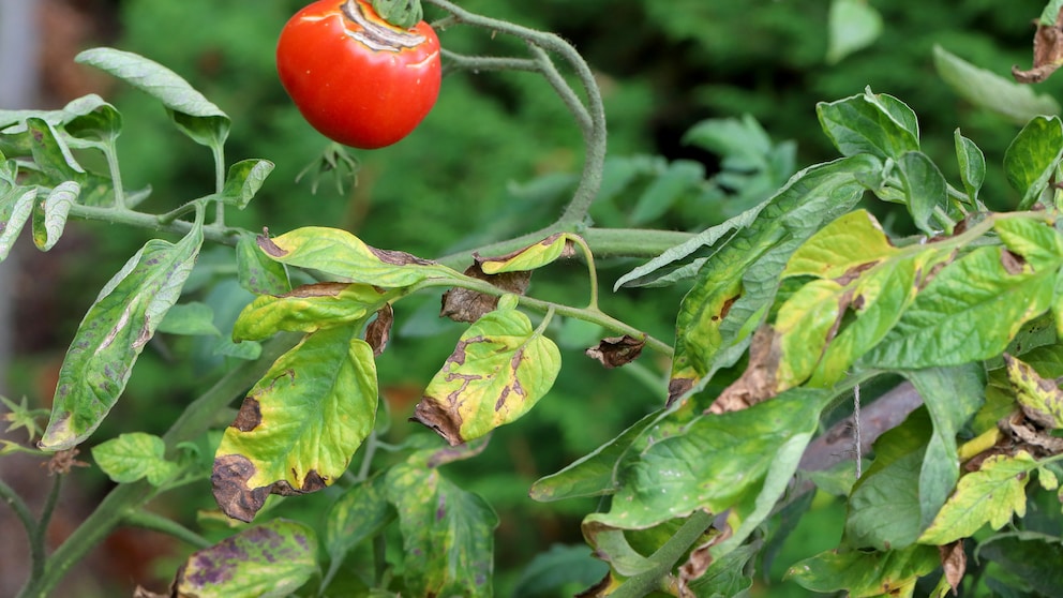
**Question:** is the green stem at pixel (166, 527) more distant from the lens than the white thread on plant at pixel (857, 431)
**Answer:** yes

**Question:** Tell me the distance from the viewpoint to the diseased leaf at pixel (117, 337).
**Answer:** 572 mm

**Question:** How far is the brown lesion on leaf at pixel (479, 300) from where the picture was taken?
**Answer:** 619 mm

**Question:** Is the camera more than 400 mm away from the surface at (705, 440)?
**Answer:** yes

